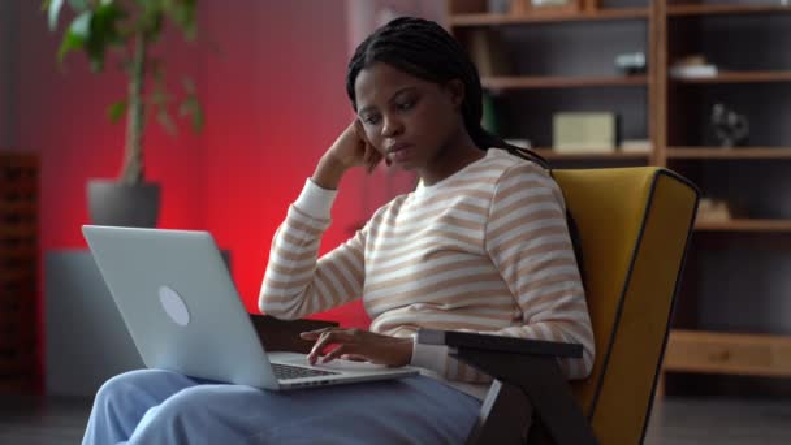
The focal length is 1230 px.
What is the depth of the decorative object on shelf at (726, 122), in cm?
456.6
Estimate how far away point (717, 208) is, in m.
4.523
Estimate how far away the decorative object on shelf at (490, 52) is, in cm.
477.0
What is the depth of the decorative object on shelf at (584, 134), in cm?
462.9
